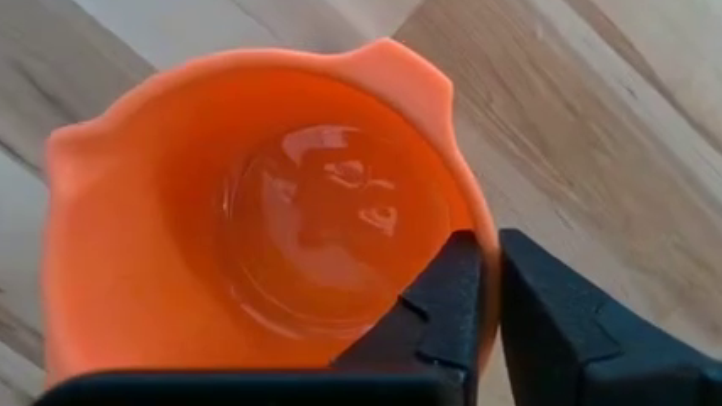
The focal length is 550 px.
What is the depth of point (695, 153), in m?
0.17
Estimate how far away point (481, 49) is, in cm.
15.5
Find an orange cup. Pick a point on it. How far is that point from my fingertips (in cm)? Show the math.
Where the fingertips would meet: at (492, 252), depth ≈ 10.9 cm
Orange cup: at (266, 192), depth ≈ 14.8 cm
Forward = object depth − fingertip depth = 14.8 − 10.9 = 3.9 cm
Right of the fingertips ≈ -5.7 cm
Down from the fingertips ≈ -1.0 cm
Distance = √(forward² + right² + down²) = √(3.9² + (-5.7)² + (-1.0)²) = 7.0 cm
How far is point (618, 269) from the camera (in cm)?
16.8
